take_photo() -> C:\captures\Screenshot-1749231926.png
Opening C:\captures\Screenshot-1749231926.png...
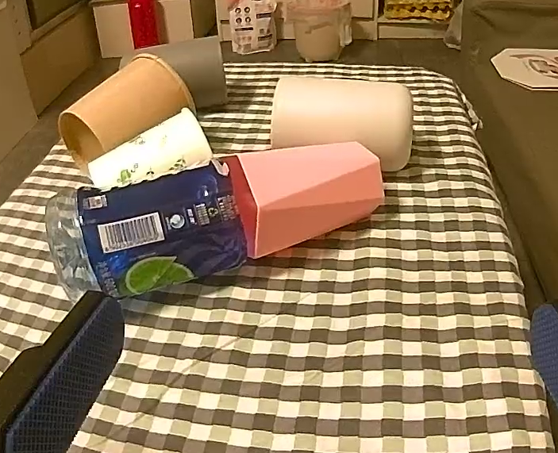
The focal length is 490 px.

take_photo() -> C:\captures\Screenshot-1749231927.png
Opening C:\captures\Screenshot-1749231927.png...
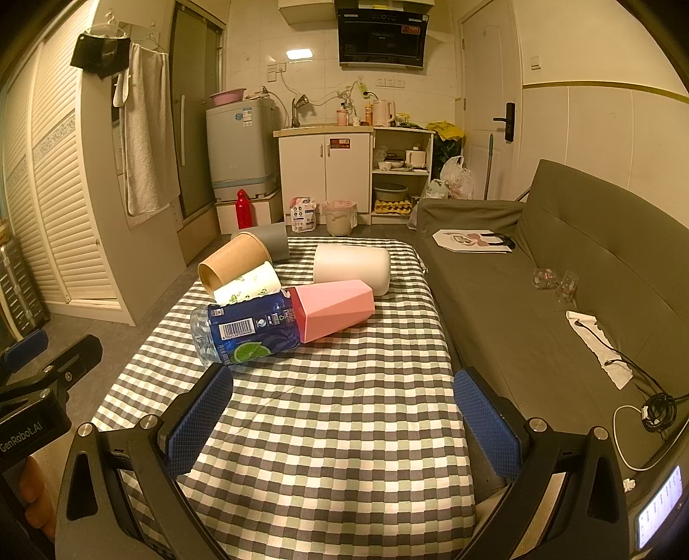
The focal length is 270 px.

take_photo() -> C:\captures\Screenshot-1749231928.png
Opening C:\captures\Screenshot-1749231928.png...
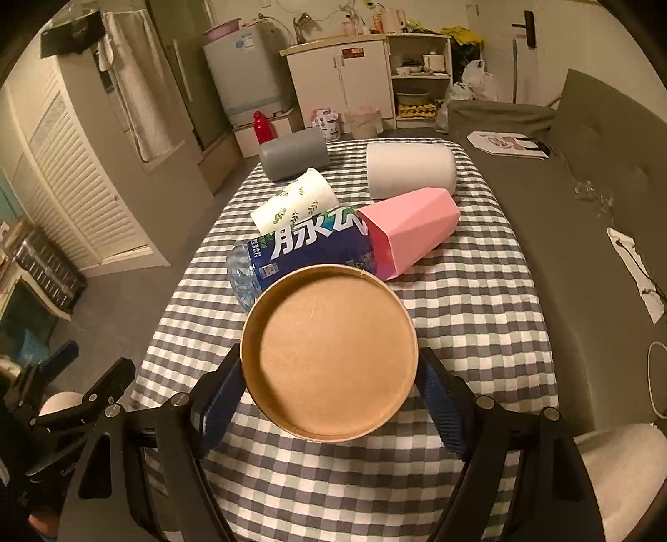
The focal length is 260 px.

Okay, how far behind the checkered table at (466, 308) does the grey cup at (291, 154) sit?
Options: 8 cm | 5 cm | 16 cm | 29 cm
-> 16 cm
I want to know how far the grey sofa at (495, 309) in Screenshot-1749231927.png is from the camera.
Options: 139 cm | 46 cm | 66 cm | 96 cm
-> 66 cm
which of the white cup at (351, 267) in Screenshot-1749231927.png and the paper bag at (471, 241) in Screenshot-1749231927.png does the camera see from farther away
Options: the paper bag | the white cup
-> the paper bag
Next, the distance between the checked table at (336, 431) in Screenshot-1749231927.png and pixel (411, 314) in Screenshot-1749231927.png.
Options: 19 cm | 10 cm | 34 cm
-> 19 cm
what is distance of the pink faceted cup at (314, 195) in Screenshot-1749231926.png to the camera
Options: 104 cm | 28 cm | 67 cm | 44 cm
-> 28 cm
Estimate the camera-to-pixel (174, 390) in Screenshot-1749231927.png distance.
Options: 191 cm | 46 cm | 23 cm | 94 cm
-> 23 cm
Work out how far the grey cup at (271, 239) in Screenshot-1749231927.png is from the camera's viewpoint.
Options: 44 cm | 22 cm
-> 44 cm
